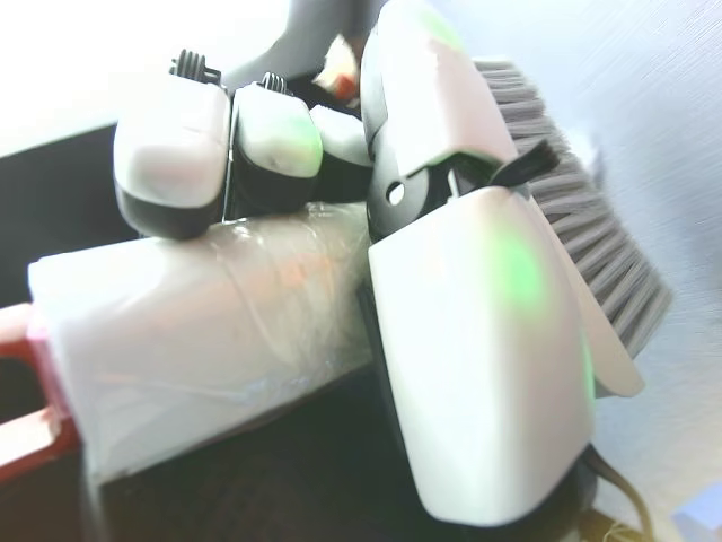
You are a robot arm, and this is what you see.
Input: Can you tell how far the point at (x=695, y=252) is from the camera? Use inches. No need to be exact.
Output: Roughly 7 in.
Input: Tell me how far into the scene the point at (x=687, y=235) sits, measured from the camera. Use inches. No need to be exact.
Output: Roughly 7 in.
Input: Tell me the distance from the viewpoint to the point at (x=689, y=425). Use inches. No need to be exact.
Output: Roughly 9 in.
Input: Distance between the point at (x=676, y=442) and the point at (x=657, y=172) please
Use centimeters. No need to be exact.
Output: Roughly 19 cm.
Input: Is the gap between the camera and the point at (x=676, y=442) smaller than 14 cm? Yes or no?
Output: No.
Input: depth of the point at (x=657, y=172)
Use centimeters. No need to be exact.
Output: Roughly 18 cm.
